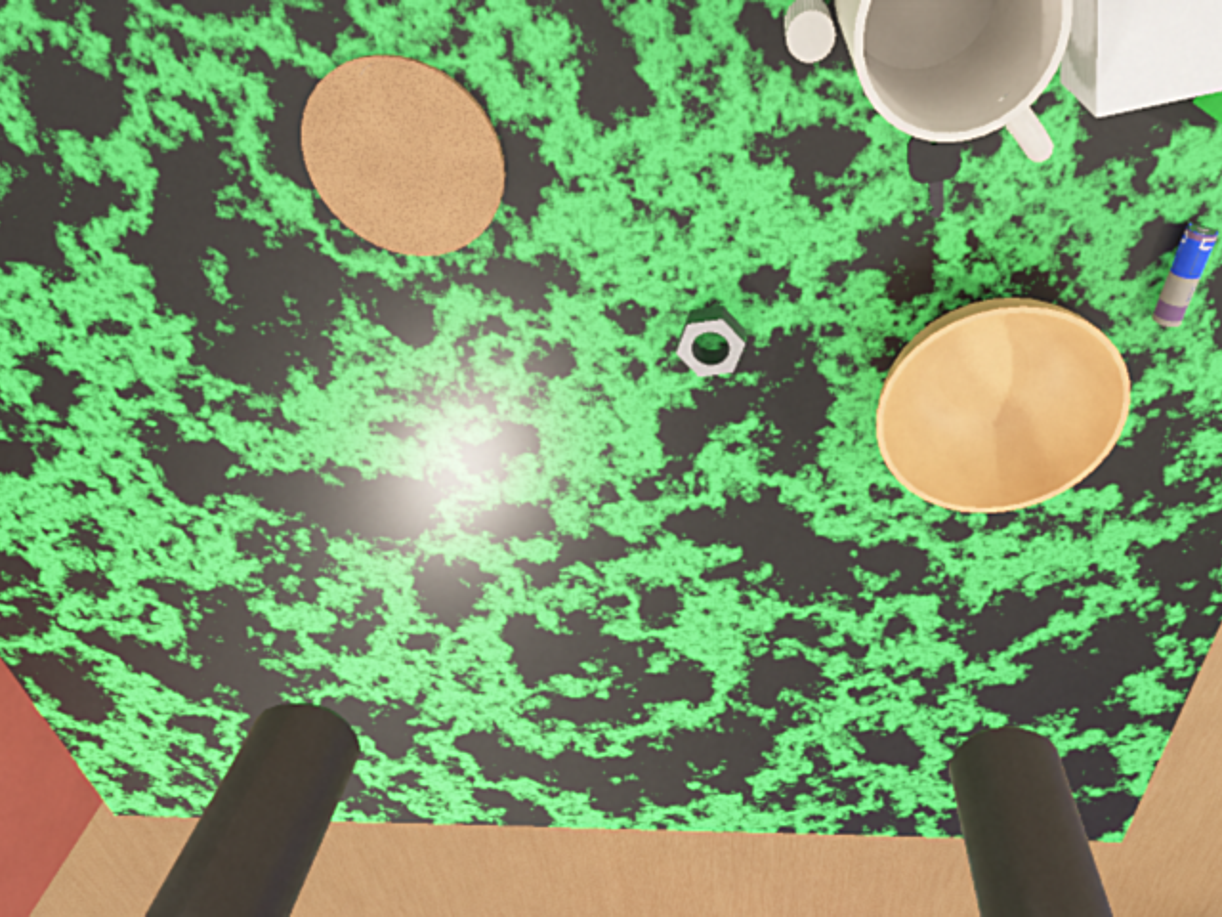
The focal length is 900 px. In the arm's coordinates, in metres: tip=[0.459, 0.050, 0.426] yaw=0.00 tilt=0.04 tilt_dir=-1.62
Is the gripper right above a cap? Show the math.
Cap: at (808, 29)
Where the gripper would land: (727, 59)
Offset right in the picture ≈ 0.034 m
Offset up in the picture ≈ 0.019 m
Picture right, in the arm's axes = (cos(yaw), sin(yaw)) = (cos(0.00), sin(0.00)) = (1.000, 0.000)
Picture up, in the arm's axes = (-sin(yaw), cos(yaw)) = (0.000, 1.000)
Move = offset right × picture right + offset up × picture up = 0.034 × (1.000, 0.000) + 0.019 × (0.000, 1.000) = (0.034, 0.019) m
Goal = tip + move = (0.459, 0.050) + (0.034, 0.019) = (0.493, 0.069) m
Length of the move = √(0.034² + 0.019²) = 0.039 m
Lined up (within 0.02 m)? 0.039 ≥ 0.02, so no
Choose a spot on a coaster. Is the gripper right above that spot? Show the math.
Coaster: at (403, 155)
Where the gripper would land: (727, 59)
Offset right in the picture ≈ -0.156 m
Offset up in the picture ≈ -0.046 m
Picture right, in the arm's axes = (cos(yaw), sin(yaw)) = (cos(0.00), sin(0.00)) = (1.000, 0.000)
Picture up, in the arm's axes = (-sin(yaw), cos(yaw)) = (0.000, 1.000)
Move = offset right × picture right + offset up × picture up = -0.156 × (1.000, 0.000) + (-0.046) × (0.000, 1.000) = (-0.156, -0.046) m
Goal = tip + move = (0.459, 0.050) + (-0.156, -0.046) = (0.303, 0.004) m
Length of the move = √((-0.156)² + (-0.046)²) = 0.163 m
Lined up (within 0.02 m)? 0.163 ≥ 0.02, so no
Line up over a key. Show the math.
Key: at (934, 167)
Where the gripper would land: (727, 59)
Offset right in the picture ≈ 0.100 m
Offset up in the picture ≈ -0.046 m
Picture right, in the arm's axes = (cos(yaw), sin(yaw)) = (cos(0.00), sin(0.00)) = (1.000, 0.000)
Picture up, in the arm's axes = (-sin(yaw), cos(yaw)) = (0.000, 1.000)
Move = offset right × picture right + offset up × picture up = 0.100 × (1.000, 0.000) + (-0.046) × (0.000, 1.000) = (0.100, -0.046) m
Goal = tip + move = (0.459, 0.050) + (0.100, -0.046) = (0.559, 0.004) m
Length of the move = √(0.100² + (-0.046)²) = 0.110 m
Lined up before moving (within 0.02 m)? 0.110 ≥ 0.02, so no
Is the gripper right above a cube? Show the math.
Cube: at (1152, 50)
Where the gripper would land: (727, 59)
Offset right in the picture ≈ 0.166 m
Offset up in the picture ≈ 0.018 m
Picture right, in the arm's axes = (cos(yaw), sin(yaw)) = (cos(0.00), sin(0.00)) = (1.000, 0.000)
Picture up, in the arm's axes = (-sin(yaw), cos(yaw)) = (0.000, 1.000)
Move = offset right × picture right + offset up × picture up = 0.166 × (1.000, 0.000) + 0.018 × (0.000, 1.000) = (0.166, 0.018) m
Goal = tip + move = (0.459, 0.050) + (0.166, 0.018) = (0.625, 0.068) m
Length of the move = √(0.166² + 0.018²) = 0.167 m
Lined up (within 0.02 m)? 0.167 ≥ 0.02, so no
